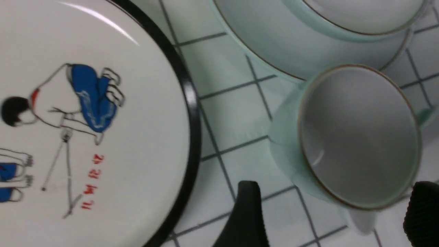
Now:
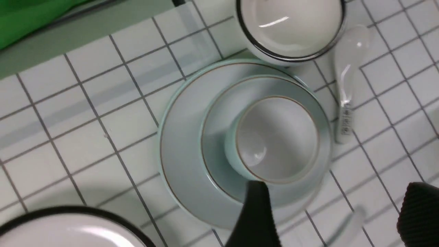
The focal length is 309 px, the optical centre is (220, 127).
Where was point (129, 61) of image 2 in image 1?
out of view
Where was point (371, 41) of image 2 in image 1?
out of view
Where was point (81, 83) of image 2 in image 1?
out of view
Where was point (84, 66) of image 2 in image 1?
out of view
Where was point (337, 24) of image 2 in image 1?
out of view
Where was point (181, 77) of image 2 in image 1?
out of view
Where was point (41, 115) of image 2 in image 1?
out of view
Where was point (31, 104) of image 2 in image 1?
out of view
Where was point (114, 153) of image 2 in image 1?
out of view
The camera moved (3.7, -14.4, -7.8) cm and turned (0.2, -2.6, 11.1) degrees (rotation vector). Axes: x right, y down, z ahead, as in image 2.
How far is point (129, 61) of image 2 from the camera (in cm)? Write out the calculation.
In image 1: out of view, so can't triangulate
Estimated depth ≈ 31.0 cm
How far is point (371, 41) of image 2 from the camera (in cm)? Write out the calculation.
In image 1: out of view, so can't triangulate
Estimated depth ≈ 36.6 cm
